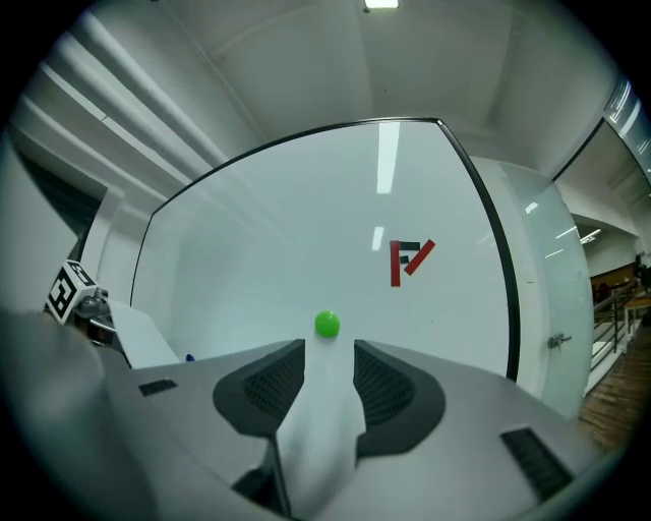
Seen from the camera, point column 287, row 221 lies further off than point column 433, row 241 by about 6.4 centimeters.
Seen from the camera, point column 263, row 218 lies further off than point column 265, row 300 by about 4.4 centimeters.
Seen from the camera, point column 276, row 167 lies further off than point column 417, row 268 by about 11.7 centimeters.
In camera coordinates, point column 308, row 355 has a depth of 17.2 centimeters.
Going straight from point column 263, row 218 to point column 308, row 355 covers 22.4 centimeters.
